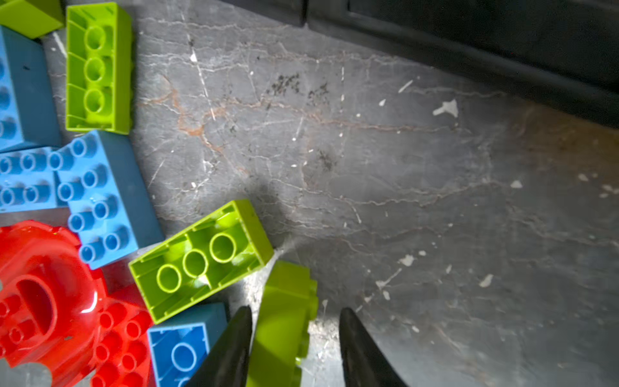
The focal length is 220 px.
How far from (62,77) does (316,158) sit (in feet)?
0.554

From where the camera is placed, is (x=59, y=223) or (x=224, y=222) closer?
(x=224, y=222)

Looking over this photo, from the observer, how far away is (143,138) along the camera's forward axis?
130 mm

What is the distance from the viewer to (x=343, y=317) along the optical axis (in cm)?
8.5

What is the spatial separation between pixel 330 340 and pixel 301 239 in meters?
0.053

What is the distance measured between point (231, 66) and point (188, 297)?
117 mm

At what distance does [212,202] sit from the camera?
0.409 feet

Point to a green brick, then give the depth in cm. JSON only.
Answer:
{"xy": [284, 322], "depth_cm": 7.7}

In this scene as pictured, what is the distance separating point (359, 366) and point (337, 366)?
0.210 feet

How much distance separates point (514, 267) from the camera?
0.339 ft

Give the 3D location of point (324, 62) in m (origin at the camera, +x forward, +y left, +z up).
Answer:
(0.113, -0.014, 0.064)

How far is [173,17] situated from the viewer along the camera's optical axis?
0.125 m

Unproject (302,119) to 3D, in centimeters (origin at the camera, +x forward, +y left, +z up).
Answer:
(11.6, -0.3, 3.7)

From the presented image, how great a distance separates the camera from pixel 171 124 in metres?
0.127

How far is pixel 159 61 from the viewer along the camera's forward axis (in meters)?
0.127

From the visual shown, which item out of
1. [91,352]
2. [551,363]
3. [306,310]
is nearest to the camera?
[306,310]

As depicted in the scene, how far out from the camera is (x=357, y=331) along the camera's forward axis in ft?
0.243

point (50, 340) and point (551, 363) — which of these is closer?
point (551, 363)
